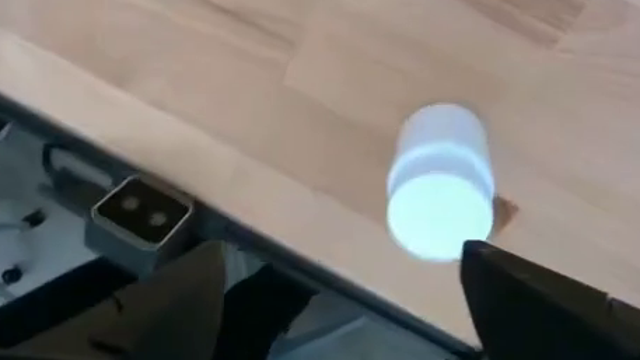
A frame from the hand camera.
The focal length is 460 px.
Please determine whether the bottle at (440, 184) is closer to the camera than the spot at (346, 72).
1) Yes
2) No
1
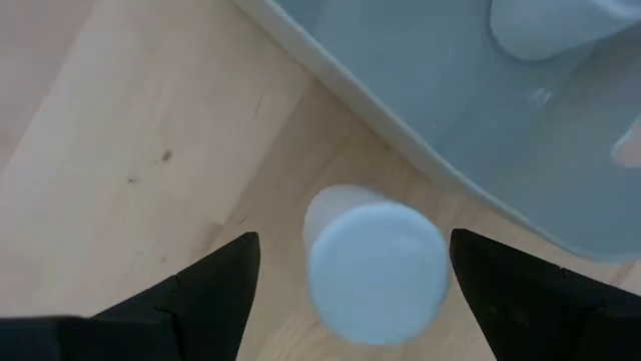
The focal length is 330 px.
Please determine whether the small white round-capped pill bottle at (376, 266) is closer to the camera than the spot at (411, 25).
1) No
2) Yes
2
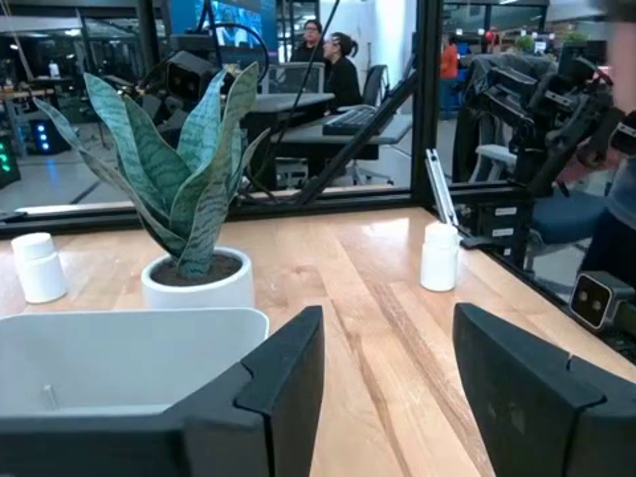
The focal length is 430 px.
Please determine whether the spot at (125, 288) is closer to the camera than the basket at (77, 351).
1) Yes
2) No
2
